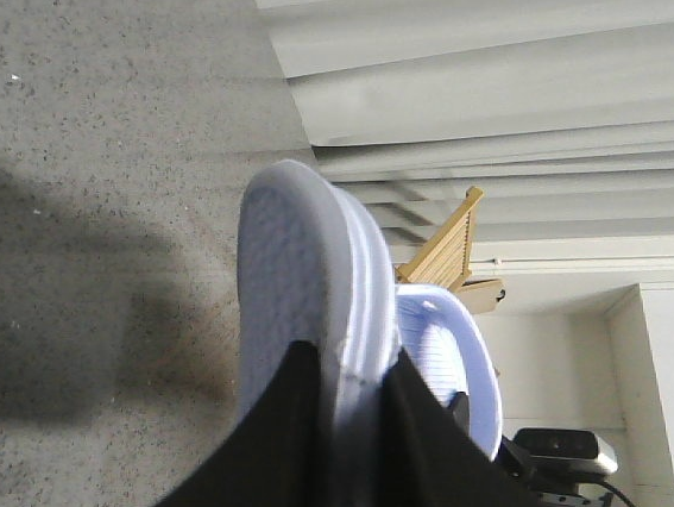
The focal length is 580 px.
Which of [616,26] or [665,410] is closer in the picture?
[616,26]

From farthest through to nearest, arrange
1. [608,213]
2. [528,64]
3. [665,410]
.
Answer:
1. [665,410]
2. [608,213]
3. [528,64]

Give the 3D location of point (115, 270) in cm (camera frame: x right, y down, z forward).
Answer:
(-13.1, 1.0, 35.2)

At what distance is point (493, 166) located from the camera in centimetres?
101.5

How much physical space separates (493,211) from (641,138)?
331 millimetres

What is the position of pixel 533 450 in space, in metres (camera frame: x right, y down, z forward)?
(0.149, 0.148, 0.453)

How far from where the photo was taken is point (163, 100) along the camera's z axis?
0.415m

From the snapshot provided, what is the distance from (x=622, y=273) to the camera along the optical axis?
1.510 meters

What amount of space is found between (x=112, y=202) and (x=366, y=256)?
272mm

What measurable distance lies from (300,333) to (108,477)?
25.7 cm

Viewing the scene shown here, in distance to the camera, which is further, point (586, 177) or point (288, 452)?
point (586, 177)

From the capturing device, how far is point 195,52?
47.4cm

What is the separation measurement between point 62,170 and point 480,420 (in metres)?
0.260

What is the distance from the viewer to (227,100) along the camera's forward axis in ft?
1.797

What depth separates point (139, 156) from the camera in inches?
14.97

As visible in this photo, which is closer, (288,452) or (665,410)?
(288,452)

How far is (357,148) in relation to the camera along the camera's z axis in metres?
0.992

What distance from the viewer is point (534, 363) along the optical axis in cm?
196.8

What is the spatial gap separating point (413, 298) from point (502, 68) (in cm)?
53.9

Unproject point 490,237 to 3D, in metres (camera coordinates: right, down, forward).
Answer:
(0.343, -0.036, 1.305)

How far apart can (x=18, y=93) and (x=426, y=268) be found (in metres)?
0.820

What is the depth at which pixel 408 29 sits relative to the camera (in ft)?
2.258

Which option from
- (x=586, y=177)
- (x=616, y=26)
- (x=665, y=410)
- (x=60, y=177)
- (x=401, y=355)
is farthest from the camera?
(x=665, y=410)
